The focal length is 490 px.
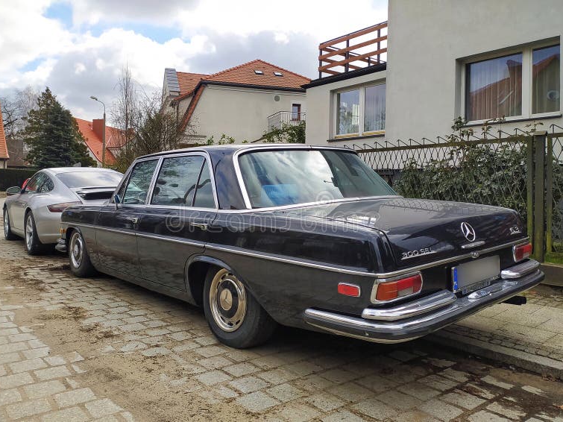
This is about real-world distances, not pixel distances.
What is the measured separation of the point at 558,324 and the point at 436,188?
276cm

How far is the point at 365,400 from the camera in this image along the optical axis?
304 centimetres

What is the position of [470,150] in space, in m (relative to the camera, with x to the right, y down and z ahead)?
(2.46, -0.79, 6.42)

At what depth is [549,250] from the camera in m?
5.71

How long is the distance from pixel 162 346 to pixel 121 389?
0.82m

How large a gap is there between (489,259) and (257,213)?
167 centimetres

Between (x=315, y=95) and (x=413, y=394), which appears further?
(x=315, y=95)

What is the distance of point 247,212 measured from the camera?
362cm

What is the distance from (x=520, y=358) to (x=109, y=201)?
442 cm

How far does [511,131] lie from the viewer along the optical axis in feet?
30.7

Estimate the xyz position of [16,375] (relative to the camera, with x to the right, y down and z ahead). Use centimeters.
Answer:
(-179, 111, 331)

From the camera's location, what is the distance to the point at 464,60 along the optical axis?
1043cm

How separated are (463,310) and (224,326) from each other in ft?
6.00

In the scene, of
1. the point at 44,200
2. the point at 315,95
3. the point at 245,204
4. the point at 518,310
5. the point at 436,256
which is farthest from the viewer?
the point at 315,95

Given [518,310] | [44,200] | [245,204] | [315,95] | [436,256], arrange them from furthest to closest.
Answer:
[315,95] → [44,200] → [518,310] → [245,204] → [436,256]

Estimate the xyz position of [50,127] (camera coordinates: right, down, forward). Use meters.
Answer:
(-20.99, -7.62, 44.39)

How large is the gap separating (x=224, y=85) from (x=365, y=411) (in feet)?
97.7

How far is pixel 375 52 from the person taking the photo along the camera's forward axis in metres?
13.6

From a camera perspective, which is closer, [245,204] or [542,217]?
[245,204]

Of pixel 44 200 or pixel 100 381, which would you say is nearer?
pixel 100 381

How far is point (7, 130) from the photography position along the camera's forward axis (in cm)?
6139

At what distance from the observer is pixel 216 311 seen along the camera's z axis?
13.0 feet

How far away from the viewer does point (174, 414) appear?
2804 millimetres
